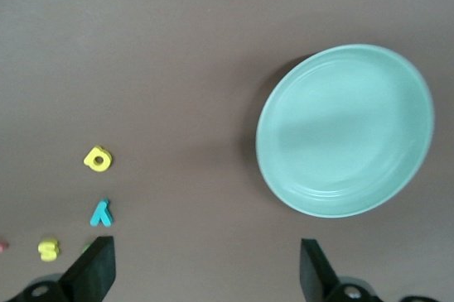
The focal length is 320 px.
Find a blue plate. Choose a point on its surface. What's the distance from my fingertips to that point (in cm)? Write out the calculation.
Where the fingertips would meet: pixel (210, 246), depth ≈ 16.4 cm
Blue plate: pixel (346, 126), depth ≈ 36.8 cm
Forward = object depth - fingertip depth = 36.8 - 16.4 = 20.4 cm
Right of the fingertips ≈ 14.3 cm
Down from the fingertips ≈ -6.4 cm
Total distance = √(forward² + right² + down²) = √(20.4² + 14.3² + (-6.4)²) = 25.7 cm
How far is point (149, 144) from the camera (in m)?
0.358
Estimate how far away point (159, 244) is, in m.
0.398
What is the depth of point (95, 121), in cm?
34.5
